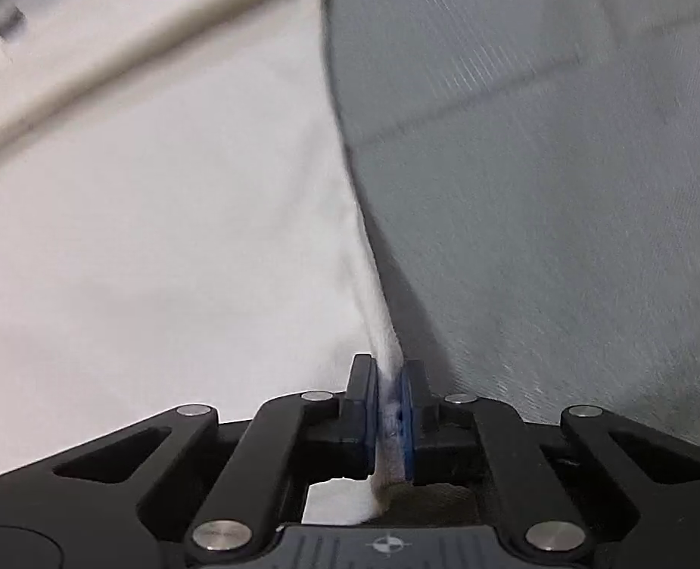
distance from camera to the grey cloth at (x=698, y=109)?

Roughly 20.3cm from the viewpoint.

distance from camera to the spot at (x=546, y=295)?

Roughly 20.0cm from the viewpoint.

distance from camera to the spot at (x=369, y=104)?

Roughly 26.7cm from the viewpoint.

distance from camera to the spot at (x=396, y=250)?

Roughly 23.0cm from the viewpoint.

